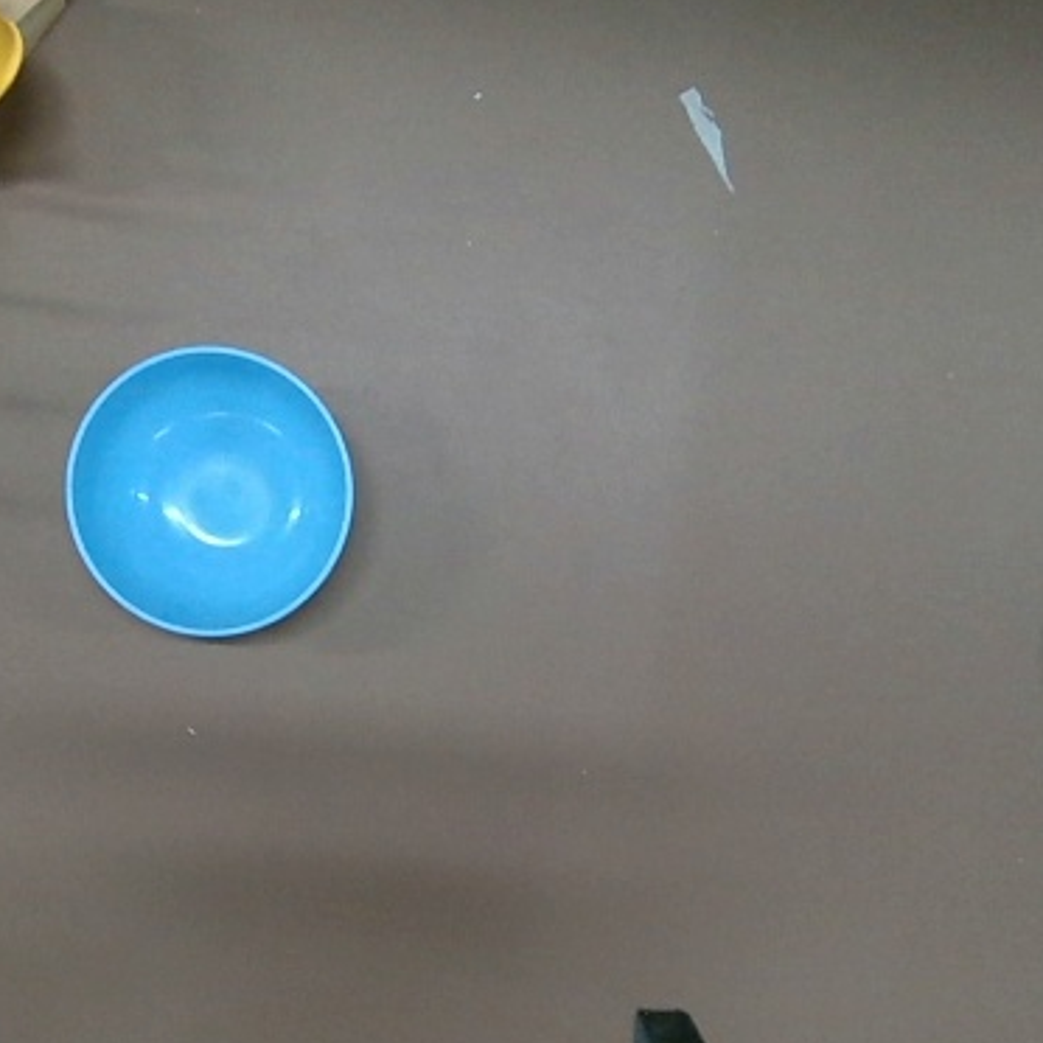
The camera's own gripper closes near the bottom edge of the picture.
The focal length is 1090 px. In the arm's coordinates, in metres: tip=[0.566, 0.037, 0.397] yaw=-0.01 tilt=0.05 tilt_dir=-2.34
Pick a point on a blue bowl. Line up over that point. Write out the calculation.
Blue bowl: at (211, 464)
Spot straight below the gripper: (392, 647)
Offset right in the picture ~ -0.089 m
Offset up in the picture ~ 0.095 m
Picture right, in the arm's axes = (cos(yaw), sin(yaw)) = (cos(-0.01), sin(-0.01)) = (1.000, -0.010)
Picture up, in the arm's axes = (-sin(yaw), cos(yaw)) = (0.010, 1.000)
Move = offset right * picture right + offset up * picture up = -0.089 * (1.000, -0.010) + 0.095 * (0.010, 1.000) = (-0.088, 0.096) m
New position = tip + move = (0.566, 0.037) + (-0.088, 0.096) = (0.478, 0.133) m
Length of the move = sqrt((-0.088)**2 + 0.096**2) = 0.130 m
Lined up already (within 0.02 m)? 0.130 >= 0.02, so no
